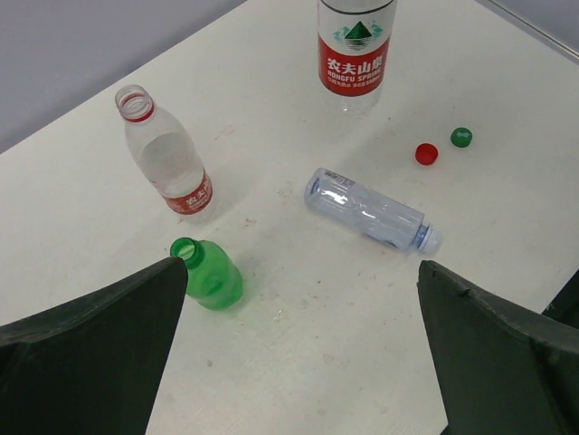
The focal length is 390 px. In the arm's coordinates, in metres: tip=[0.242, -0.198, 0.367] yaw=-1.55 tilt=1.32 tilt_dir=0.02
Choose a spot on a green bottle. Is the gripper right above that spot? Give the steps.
Green bottle: at (213, 287)
Going straight down, the gripper lands at: (309, 359)
Gap right in the picture ~ -0.101 m
Gap up in the picture ~ 0.061 m
Picture right, in the arm's axes = (cos(yaw), sin(yaw)) = (cos(-1.55), sin(-1.55)) = (0.021, -1.000)
Picture up, in the arm's axes = (-sin(yaw), cos(yaw)) = (1.000, 0.021)
Move = gap right * picture right + gap up * picture up = -0.101 * (0.021, -1.000) + 0.061 * (1.000, 0.021) = (0.059, 0.102) m
Goal = tip + move = (0.242, -0.198) + (0.059, 0.102) = (0.301, -0.096) m
Length of the move = sqrt(0.059**2 + 0.102**2) = 0.118 m
Lined up (within 0.02 m)? 0.118 >= 0.02, so no
